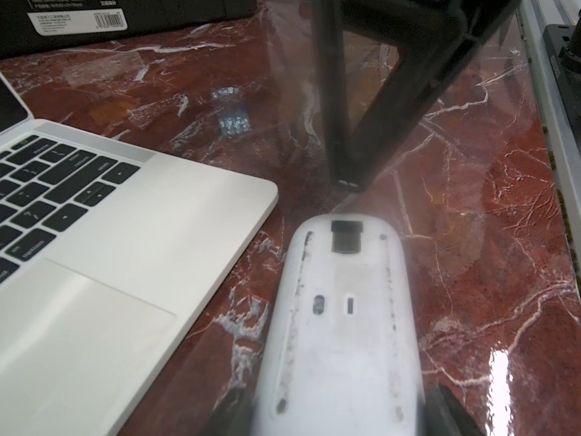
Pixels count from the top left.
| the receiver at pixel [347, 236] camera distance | 137mm |
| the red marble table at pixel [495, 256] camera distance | 145mm |
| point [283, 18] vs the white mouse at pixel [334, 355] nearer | The white mouse at pixel [334, 355] |
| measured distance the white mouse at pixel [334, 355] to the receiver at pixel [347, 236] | 53mm |
